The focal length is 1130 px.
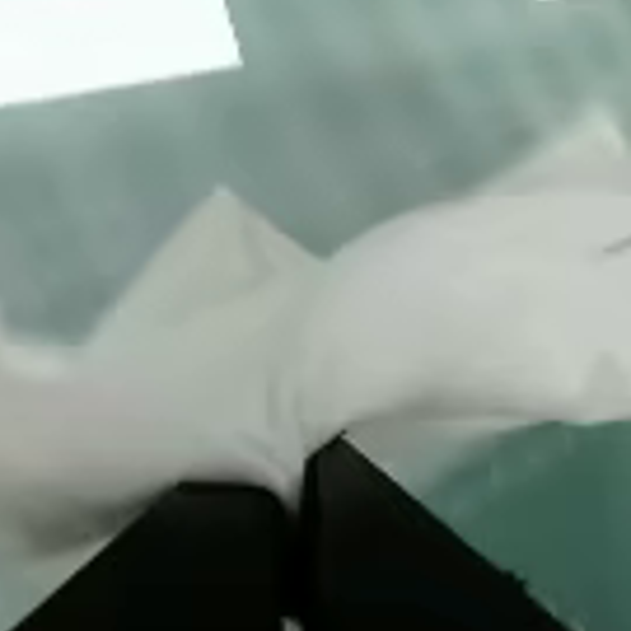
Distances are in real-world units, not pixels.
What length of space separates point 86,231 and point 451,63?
0.32 metres

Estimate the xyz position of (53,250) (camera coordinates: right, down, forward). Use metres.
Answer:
(-0.124, -0.031, 0.531)

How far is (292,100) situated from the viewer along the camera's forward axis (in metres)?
0.66

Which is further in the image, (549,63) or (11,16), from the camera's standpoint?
(549,63)

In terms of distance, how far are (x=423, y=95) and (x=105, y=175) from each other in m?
0.25

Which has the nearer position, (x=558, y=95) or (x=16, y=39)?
(x=16, y=39)

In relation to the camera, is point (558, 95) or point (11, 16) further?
point (558, 95)

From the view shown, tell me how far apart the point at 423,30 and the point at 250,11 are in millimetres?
141

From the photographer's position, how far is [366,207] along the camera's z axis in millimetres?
657

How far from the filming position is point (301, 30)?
68.8 centimetres

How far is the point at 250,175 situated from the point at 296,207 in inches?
1.30

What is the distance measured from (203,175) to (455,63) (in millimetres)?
247

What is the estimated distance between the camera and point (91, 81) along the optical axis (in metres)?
0.60

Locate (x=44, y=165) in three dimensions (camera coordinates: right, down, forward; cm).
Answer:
(-13.2, -7.3, 54.4)

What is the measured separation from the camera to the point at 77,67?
0.60 meters

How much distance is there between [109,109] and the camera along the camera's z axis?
0.58 m

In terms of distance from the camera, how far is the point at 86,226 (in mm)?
545

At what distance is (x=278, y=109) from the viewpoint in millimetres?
648

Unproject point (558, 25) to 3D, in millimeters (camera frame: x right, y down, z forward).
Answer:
(186, -222, 854)

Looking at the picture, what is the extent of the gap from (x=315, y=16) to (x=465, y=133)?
0.12 m

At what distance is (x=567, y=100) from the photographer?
0.82m
